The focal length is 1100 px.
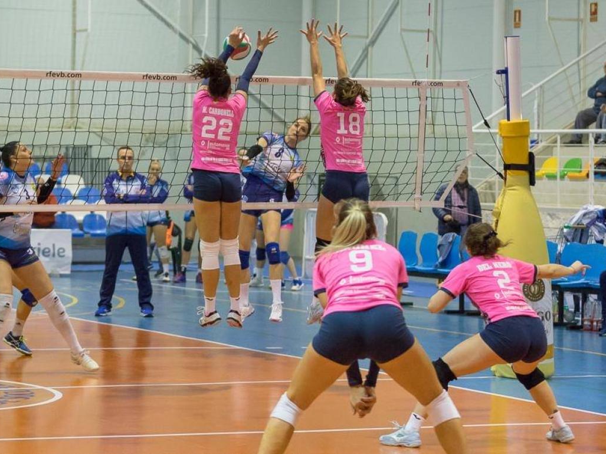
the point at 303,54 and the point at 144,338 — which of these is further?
the point at 303,54

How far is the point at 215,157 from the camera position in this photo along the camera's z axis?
9.01 metres

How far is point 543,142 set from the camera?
795 inches

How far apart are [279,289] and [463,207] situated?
584 cm

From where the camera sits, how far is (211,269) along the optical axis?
944 centimetres

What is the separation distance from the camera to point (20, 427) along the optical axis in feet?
24.9

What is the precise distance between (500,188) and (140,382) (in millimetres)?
11452

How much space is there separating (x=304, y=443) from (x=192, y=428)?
89 centimetres

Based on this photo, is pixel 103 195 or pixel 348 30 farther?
pixel 348 30

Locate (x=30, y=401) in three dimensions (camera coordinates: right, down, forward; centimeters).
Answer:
(-212, 136, 853)

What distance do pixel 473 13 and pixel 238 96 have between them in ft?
45.0

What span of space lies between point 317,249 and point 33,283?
2.69 meters

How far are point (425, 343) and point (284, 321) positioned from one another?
2.41 metres

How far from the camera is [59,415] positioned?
806cm

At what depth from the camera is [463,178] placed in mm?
16719

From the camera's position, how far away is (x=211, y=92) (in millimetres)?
8949

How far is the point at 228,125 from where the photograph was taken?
9.00m

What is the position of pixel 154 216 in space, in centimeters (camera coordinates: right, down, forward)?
(-239, -18, 1770)

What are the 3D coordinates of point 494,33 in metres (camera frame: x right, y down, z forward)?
(3.67, -3.70, 21.02)

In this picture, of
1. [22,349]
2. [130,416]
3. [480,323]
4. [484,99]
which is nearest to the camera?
[130,416]

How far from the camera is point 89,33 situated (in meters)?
22.5

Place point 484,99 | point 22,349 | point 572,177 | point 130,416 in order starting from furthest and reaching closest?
point 484,99
point 572,177
point 22,349
point 130,416

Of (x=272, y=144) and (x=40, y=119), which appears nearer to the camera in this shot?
(x=272, y=144)
